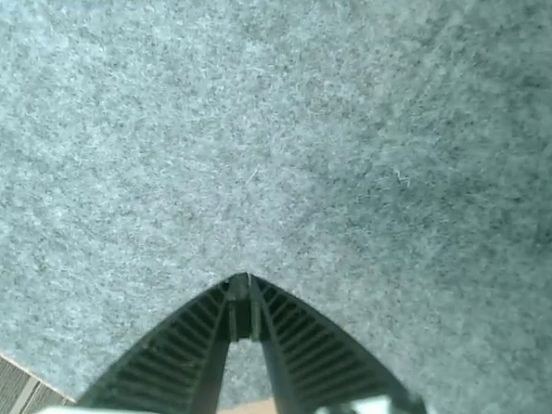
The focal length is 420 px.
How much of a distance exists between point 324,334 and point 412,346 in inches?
4.16

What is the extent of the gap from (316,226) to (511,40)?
0.106 meters

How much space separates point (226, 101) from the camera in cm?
17.8

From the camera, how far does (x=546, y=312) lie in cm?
18.3

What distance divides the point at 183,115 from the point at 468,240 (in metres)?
0.133

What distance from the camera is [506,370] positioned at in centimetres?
18.7

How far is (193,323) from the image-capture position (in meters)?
0.106

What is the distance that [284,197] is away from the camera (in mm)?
184

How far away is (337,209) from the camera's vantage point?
7.18 inches

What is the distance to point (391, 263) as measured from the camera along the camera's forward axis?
7.22 inches

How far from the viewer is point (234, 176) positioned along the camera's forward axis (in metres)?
0.184

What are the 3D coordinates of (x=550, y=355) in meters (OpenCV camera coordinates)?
(0.122, 0.066, 0.186)

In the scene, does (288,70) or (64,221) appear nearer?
(288,70)

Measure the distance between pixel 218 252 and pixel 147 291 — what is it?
4.0cm

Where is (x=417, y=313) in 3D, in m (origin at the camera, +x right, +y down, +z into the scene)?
(0.063, 0.047, 0.186)

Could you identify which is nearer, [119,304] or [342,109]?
[342,109]

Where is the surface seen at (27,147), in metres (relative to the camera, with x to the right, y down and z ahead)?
(-0.112, -0.027, 0.189)

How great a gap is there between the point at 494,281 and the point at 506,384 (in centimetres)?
4.9

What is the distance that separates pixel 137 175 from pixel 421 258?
0.428 ft

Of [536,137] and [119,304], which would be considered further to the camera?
[119,304]

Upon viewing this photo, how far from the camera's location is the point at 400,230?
0.181 m
